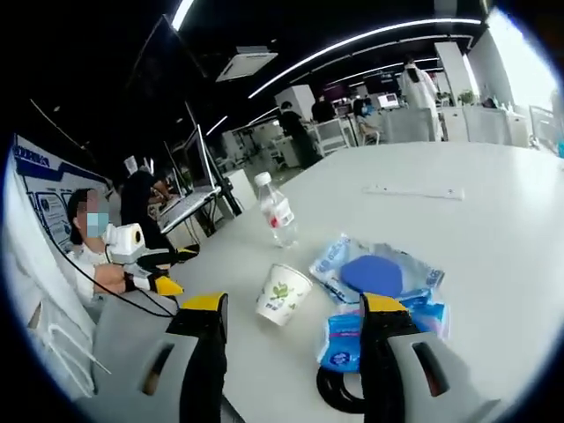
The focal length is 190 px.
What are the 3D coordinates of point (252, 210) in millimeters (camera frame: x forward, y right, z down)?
(742, -151, -16)

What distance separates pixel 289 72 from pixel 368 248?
4987 mm

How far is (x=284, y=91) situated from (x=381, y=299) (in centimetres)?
599.9

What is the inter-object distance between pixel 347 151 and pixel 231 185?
718mm

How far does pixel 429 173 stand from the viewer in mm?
461

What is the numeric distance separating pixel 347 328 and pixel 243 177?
2153 mm

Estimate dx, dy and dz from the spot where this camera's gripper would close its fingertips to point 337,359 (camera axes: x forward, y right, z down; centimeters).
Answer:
(1.9, 3.9, 9.8)

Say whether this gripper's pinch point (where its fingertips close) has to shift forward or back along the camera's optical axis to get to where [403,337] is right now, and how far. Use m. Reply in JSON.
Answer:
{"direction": "back", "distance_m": 0.075}

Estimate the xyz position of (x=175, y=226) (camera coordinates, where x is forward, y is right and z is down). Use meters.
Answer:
(0.527, -0.374, 0.039)

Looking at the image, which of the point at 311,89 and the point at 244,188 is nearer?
the point at 244,188

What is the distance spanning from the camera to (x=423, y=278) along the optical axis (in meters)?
0.204

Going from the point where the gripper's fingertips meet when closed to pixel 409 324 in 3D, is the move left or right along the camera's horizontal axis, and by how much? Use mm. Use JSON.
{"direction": "right", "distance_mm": 44}

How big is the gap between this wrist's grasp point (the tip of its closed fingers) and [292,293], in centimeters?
12.8

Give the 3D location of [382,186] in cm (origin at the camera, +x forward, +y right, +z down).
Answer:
(50.8, 27.9, -8.4)

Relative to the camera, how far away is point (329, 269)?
304mm

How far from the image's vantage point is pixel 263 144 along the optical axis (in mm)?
5104

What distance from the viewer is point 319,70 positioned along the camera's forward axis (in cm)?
414.2

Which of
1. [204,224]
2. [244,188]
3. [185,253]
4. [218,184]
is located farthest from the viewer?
[244,188]

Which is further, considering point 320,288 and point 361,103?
point 361,103

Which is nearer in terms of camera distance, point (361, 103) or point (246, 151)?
point (361, 103)

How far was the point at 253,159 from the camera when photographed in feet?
16.738

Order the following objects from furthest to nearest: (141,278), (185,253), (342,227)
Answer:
(342,227) → (185,253) → (141,278)

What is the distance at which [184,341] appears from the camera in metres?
0.055

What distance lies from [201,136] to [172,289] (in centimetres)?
50.6

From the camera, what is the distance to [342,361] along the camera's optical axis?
0.142 meters

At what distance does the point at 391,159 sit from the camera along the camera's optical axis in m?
0.670

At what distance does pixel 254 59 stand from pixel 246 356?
356.2 cm
